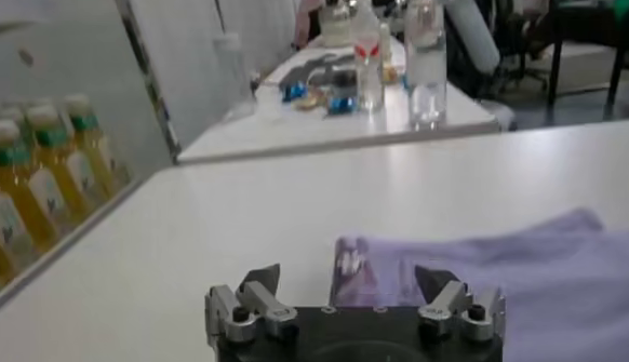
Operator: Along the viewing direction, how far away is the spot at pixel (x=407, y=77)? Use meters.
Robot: Estimated at 0.628 m.
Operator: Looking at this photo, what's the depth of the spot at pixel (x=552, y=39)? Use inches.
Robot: Estimated at 103.4 in.
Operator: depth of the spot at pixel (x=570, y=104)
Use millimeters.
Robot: 2855 mm.
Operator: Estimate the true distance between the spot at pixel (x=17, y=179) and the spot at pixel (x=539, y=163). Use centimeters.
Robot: Roughly 72.0 cm.
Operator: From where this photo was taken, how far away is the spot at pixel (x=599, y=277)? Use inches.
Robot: About 8.8 in.
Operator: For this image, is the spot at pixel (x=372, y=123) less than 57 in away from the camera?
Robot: yes
